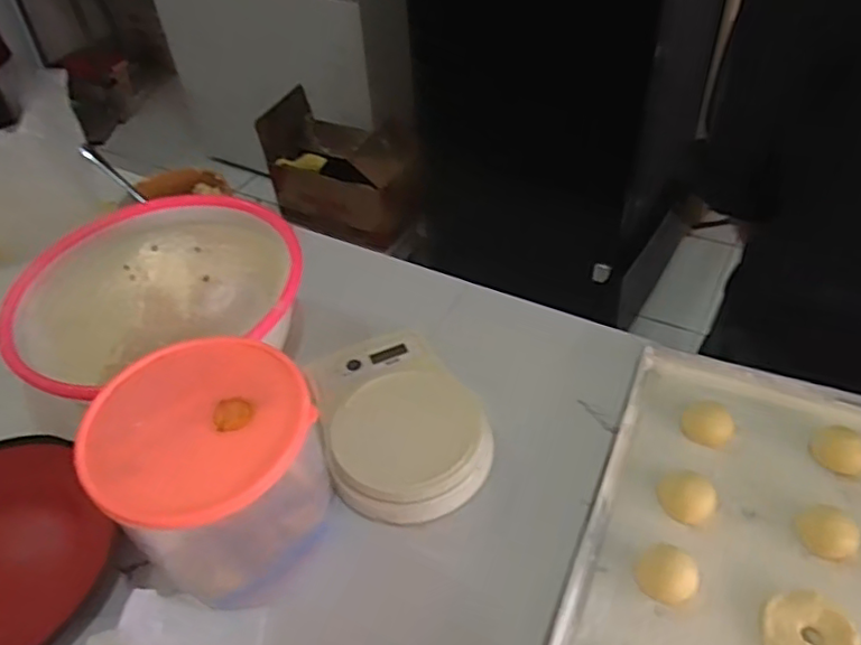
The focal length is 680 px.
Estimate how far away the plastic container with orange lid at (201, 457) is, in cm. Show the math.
Endpoints: (211, 337), (211, 606)
Actual size ≈ 19.8 cm
Size in the image = 606 − 337 = 269 px
Depth = focal length × actual size ÷ size in the image = 680 × 19.8 ÷ 269 = 50.1 cm
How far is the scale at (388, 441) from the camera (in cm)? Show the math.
Endpoints: (379, 337), (432, 520)
Actual size ≈ 16.7 cm
Size in the image = √((432 − 379)² + (520 − 337)²) = 191 px
Depth = focal length × actual size ÷ size in the image = 680 × 16.7 ÷ 191 = 59.5 cm
